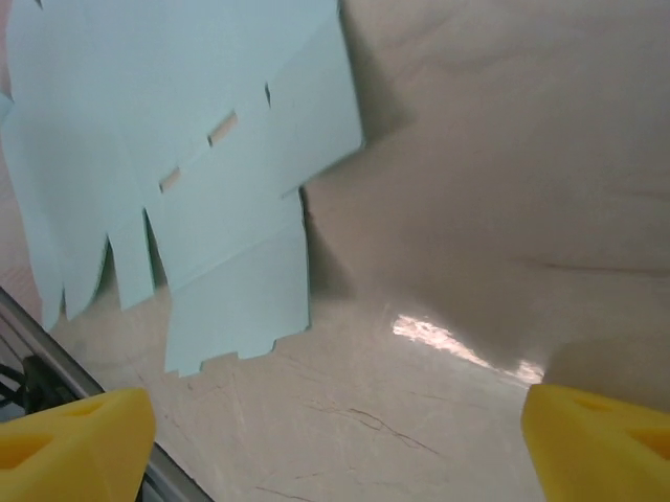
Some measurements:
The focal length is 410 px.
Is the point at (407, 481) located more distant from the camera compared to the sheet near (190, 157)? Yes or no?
No.
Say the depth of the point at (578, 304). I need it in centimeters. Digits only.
9.1
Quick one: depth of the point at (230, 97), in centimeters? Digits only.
15.6
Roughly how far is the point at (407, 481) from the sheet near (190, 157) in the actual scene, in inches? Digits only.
5.9
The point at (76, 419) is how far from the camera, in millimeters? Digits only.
74
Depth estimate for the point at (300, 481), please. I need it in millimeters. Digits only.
159
